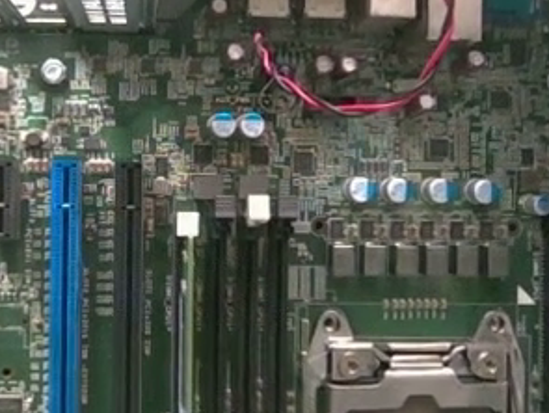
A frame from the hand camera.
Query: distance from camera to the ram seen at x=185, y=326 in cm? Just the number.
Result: 21.5
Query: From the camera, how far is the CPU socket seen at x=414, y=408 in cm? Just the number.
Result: 25.5
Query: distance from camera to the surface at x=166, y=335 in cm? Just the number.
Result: 24.4
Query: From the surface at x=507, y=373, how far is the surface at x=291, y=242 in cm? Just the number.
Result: 8.5
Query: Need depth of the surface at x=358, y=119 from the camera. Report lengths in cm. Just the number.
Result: 25.2
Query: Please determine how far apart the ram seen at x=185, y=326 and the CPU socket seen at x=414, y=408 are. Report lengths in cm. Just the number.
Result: 8.8
